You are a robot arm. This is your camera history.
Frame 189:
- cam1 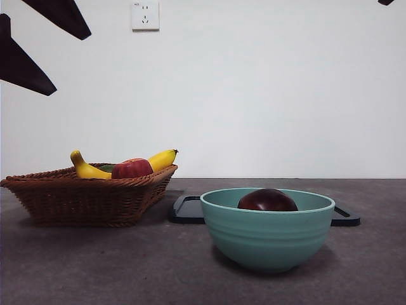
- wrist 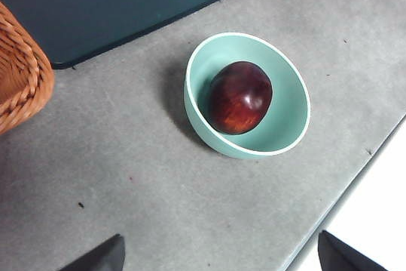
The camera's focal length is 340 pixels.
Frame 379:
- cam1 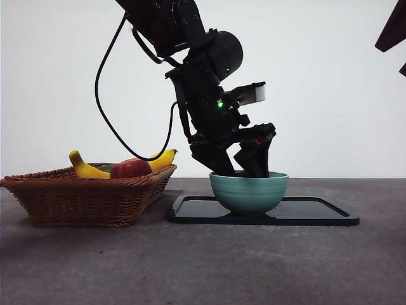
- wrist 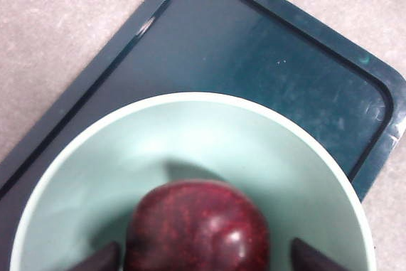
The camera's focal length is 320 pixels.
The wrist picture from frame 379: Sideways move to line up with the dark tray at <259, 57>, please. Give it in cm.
3.0cm right

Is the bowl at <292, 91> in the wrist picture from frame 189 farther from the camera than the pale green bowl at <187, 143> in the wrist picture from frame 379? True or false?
true

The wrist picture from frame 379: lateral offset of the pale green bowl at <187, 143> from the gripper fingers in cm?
1.0cm left

